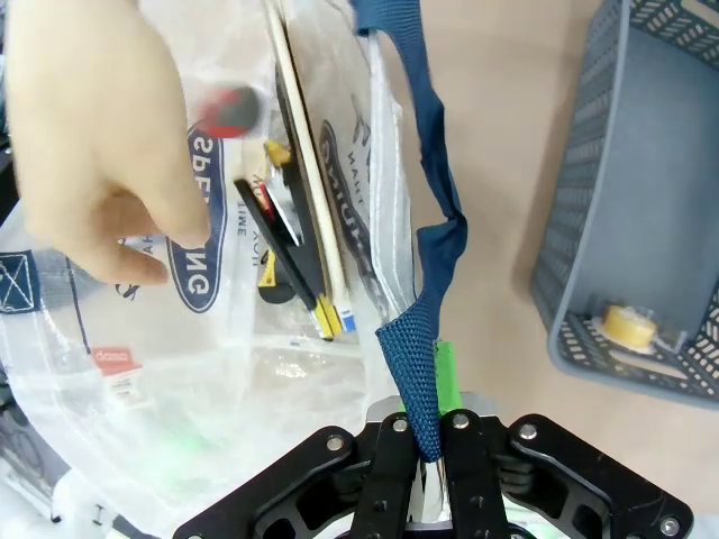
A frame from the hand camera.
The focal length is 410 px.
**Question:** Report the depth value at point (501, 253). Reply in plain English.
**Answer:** It's roughly 13.3 inches from the lens.

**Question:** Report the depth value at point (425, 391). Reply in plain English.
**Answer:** It's roughly 4.3 inches from the lens.

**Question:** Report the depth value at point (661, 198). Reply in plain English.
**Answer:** It's roughly 11.2 inches from the lens.

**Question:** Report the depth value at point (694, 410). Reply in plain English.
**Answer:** It's roughly 12.2 inches from the lens.

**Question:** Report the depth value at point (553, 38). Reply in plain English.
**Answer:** It's roughly 11.6 inches from the lens.

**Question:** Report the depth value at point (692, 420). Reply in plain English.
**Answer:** It's roughly 12.3 inches from the lens.

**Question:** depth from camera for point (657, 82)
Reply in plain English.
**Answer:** 10.5 inches or so.

